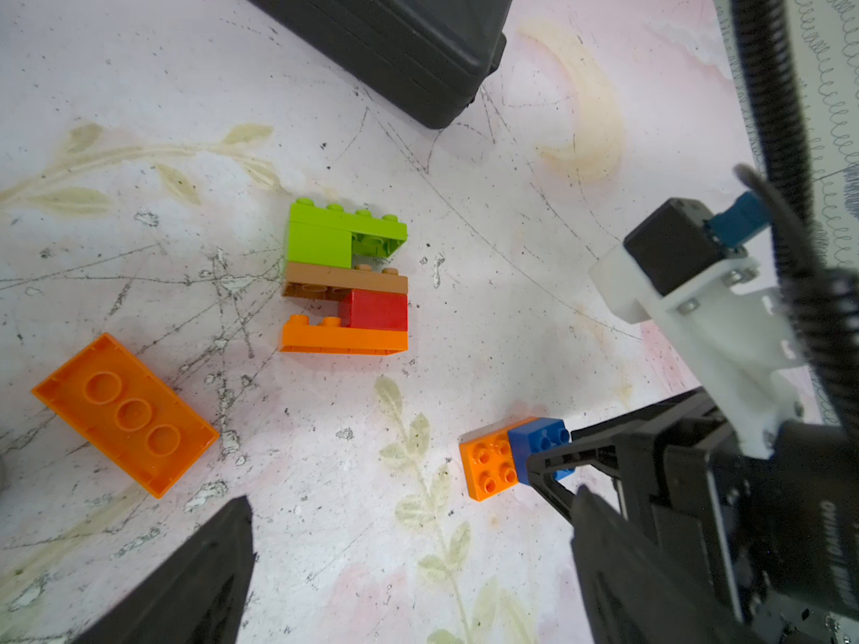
Input: Quick one: is the orange brick at column 101, row 392 leftward of the tool tip?
Output: yes
Input: How far does the camera sit from the orange brick at column 101, row 392? A rough figure will do.
Output: 15cm
